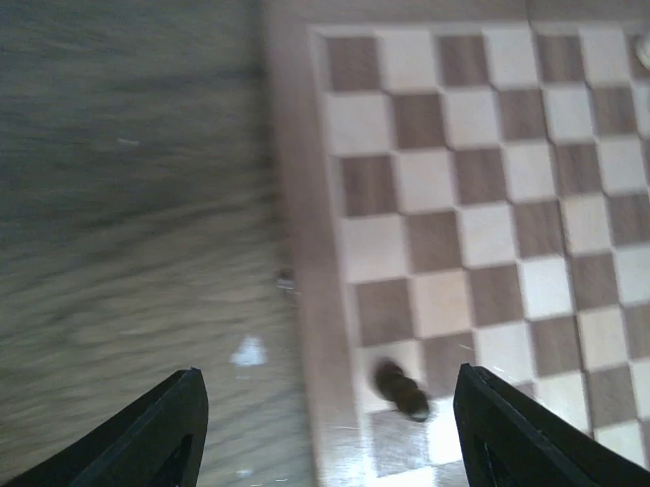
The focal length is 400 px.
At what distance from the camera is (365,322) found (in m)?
0.19

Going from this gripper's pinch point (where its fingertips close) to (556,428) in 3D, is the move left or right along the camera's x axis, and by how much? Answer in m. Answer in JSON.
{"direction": "right", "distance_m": 0.035}

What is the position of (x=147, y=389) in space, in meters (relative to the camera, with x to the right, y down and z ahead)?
(-0.089, 0.070, 0.194)

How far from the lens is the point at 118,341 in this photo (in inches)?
7.59

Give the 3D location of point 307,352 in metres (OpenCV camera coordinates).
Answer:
(-0.010, 0.049, 0.184)

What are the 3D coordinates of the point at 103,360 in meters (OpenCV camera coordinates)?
(-0.109, 0.055, 0.191)

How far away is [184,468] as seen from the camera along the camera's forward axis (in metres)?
0.08

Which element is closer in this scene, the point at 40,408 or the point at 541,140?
the point at 40,408

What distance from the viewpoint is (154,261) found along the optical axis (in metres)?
0.20

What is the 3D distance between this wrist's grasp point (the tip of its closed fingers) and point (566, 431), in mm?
50

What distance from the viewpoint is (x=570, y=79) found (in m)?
0.22

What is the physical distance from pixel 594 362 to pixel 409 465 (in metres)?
0.11

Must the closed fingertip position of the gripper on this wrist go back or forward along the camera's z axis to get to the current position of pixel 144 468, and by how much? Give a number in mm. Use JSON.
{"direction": "back", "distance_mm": 29}

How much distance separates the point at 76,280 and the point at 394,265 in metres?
0.15

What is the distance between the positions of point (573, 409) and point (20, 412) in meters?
0.27

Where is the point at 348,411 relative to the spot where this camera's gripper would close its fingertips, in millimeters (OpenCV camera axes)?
(9, 42, 90)

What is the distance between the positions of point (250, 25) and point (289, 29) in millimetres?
36

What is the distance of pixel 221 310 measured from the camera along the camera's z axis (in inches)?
7.96

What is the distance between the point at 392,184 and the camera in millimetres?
196

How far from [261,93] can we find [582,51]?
180mm

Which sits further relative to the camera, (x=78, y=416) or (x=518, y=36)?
(x=518, y=36)

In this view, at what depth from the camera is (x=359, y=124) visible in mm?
195

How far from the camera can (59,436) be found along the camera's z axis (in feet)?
0.61

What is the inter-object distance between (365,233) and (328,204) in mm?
23
